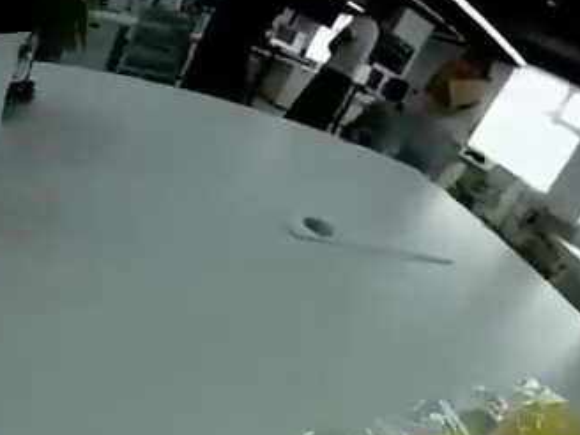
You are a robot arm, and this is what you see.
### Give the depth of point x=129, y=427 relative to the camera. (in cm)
Roughly 16.2 centimetres from the viewpoint.

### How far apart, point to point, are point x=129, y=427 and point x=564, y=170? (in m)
Around 5.517 metres.

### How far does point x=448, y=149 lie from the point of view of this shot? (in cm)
I'd estimate 200.7 centimetres.

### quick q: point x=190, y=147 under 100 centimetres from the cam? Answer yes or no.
Yes

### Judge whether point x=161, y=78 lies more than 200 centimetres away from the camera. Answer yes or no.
Yes

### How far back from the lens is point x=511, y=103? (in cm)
Somewhere near 492.7 centimetres.

